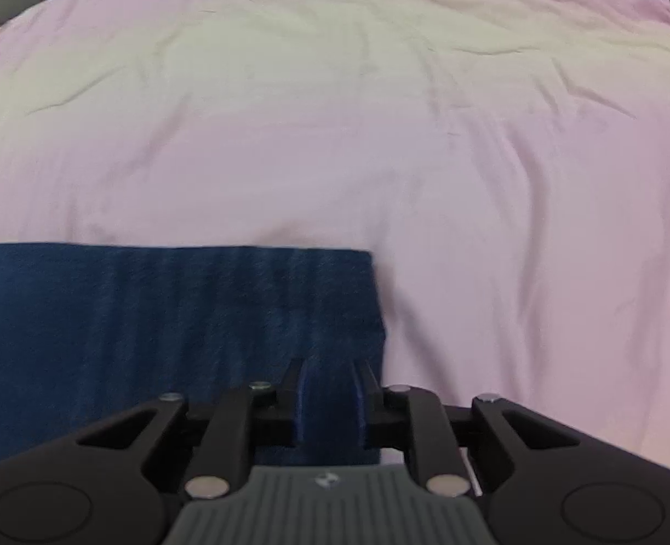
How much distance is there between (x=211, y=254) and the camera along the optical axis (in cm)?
23.0

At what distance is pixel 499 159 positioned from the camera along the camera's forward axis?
26.1cm

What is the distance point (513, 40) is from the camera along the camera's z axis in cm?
33.6

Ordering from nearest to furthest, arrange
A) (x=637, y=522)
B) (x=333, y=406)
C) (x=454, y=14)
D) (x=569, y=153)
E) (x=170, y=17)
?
1. (x=637, y=522)
2. (x=333, y=406)
3. (x=569, y=153)
4. (x=454, y=14)
5. (x=170, y=17)

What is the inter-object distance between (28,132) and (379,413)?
45.5 centimetres

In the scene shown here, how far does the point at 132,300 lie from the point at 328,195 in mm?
137

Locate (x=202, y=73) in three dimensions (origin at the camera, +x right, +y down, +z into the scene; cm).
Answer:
(-12.1, -18.1, 32.8)

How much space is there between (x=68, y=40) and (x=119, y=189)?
1.238 feet

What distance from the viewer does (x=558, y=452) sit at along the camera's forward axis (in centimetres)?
6.1

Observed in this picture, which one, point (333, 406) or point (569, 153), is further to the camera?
point (569, 153)

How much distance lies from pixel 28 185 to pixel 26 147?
0.231 ft

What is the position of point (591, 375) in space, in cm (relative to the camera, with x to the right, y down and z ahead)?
(14.0, 5.6, 18.7)

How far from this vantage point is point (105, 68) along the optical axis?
1.186ft

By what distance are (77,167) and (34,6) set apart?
78.9cm

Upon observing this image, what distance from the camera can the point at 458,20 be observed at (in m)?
0.350

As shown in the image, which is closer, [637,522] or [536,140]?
[637,522]

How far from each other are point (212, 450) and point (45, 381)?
206mm

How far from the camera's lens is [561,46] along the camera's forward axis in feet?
1.081

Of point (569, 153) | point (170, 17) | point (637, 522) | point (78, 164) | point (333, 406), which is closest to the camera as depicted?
point (637, 522)

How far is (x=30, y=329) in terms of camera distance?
0.213 m

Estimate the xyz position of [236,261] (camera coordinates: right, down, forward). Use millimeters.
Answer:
(-55, -6, 226)

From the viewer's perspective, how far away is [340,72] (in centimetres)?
31.3

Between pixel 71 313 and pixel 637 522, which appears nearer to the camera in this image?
pixel 637 522
